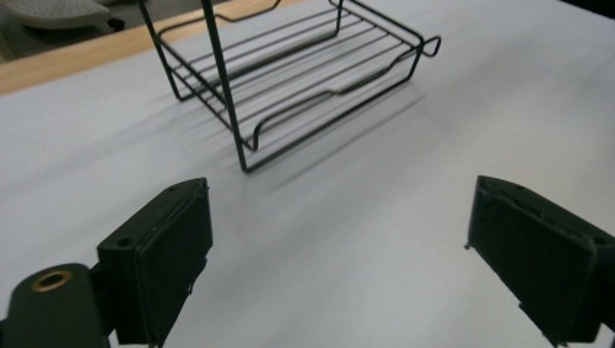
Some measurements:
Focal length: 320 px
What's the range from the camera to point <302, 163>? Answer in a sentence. The distance from the camera to point <302, 163> is 0.243 meters.
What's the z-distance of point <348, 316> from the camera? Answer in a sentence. The range from the camera to point <348, 316> is 0.174 meters.
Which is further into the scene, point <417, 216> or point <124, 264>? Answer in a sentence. Between point <417, 216> and point <124, 264>, the one lying at greater depth is point <417, 216>.
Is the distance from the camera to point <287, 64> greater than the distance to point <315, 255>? Yep.
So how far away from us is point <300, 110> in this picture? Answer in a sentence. The distance from the camera to point <300, 110> is 0.277 meters.
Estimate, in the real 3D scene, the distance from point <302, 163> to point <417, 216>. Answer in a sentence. The distance separating point <302, 163> and point <417, 216> is roughly 0.092 meters.
